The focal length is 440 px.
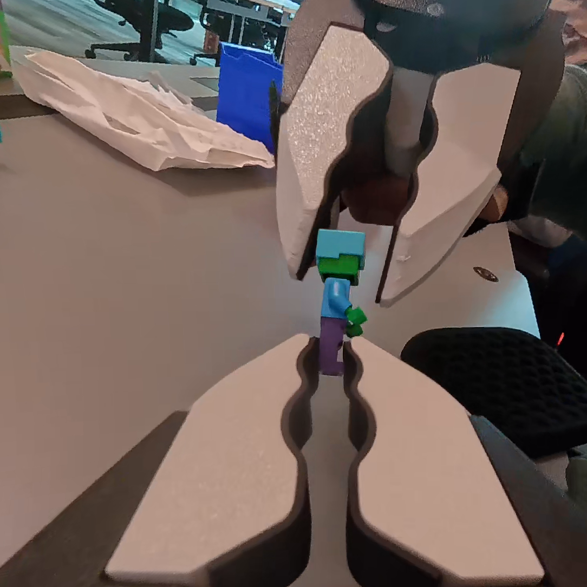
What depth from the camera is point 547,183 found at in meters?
0.294

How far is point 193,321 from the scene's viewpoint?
0.298 meters

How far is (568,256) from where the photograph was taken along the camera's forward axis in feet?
2.953

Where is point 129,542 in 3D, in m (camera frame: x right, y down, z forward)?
(-0.025, 0.039, 0.063)

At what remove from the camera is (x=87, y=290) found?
294 millimetres

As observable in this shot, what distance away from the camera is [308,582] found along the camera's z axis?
0.547ft

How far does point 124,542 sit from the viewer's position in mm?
63

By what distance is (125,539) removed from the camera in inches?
2.52

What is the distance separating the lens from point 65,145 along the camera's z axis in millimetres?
471

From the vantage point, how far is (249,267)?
1.250 feet
